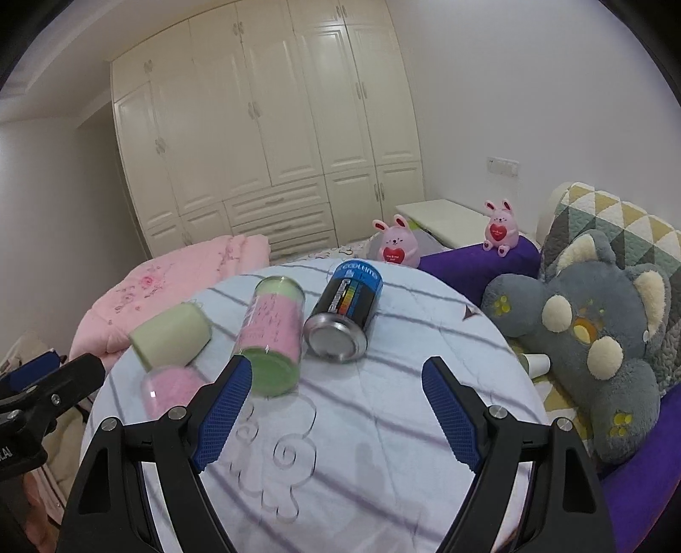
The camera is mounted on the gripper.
Measured against the paper cup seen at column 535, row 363, the pink-labelled jar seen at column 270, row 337 falls to the left in the image.
the paper cup is the destination; in depth from the camera, the pink-labelled jar goes farther
